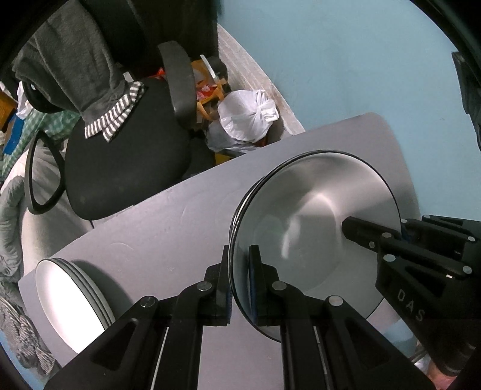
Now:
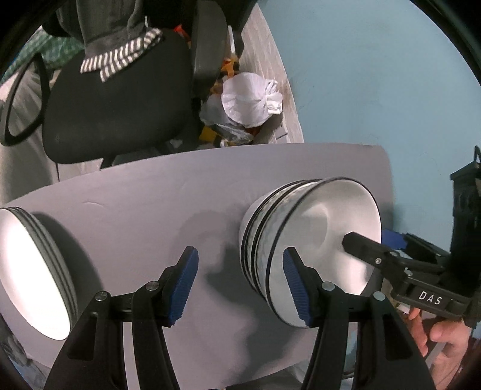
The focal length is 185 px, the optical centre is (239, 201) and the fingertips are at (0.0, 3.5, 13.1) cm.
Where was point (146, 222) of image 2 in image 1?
[161, 248]
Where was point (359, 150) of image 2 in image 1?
[348, 124]
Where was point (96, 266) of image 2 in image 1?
[128, 295]
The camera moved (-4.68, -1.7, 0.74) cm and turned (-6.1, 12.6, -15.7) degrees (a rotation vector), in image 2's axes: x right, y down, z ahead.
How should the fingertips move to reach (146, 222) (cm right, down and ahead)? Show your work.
In image 1: (161, 248)
Lens distortion: small
Without the rotation = (161, 248) rotated by (6.1, -12.6, 15.7) degrees = (101, 201)
Parallax in x = 101 − 146 = -45 px
Pixels from centre = 101 − 239 = -138 px
Depth = (focal length × move right − pixels from centre × move ahead) / parallax = (185 × (-4.68) − (-138) × 0.74) / (-45) = (-865.8 − (-102.12)) / (-45) = -763.68 / (-45) = 17.0 cm
Right of the camera ≈ -9.5 cm
Down from the camera ≈ 2.1 cm
Offset = (right, down, depth) − fingertips = (-9.5, 2.1, 17.0) − (0.0, 3.5, 13.1) = (-9.5, -1.4, 3.9) cm
Is that point where the fingertips would close? no
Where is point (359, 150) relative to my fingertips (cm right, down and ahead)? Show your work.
In image 1: (348, 124)
Lens distortion: noticeable, but triangulation still works here
Without the rotation = (348, 124) rotated by (6.1, -12.6, 15.7) degrees = (320, 135)
Parallax in x = 320 − 359 = -39 px
Pixels from centre = 320 − 239 = 81 px
Depth = (focal length × move right − pixels from centre × move ahead) / parallax = (185 × (-4.68) − 81 × 0.74) / (-39) = (-865.8 − 59.94) / (-39) = -925.74 / (-39) = 23.7 cm
Right of the camera ≈ 18.9 cm
Down from the camera ≈ -8.2 cm
Offset = (right, down, depth) − fingertips = (18.9, -8.2, 23.7) − (0.0, 3.5, 13.1) = (18.9, -11.7, 10.6) cm
Is that point where the fingertips would close? no
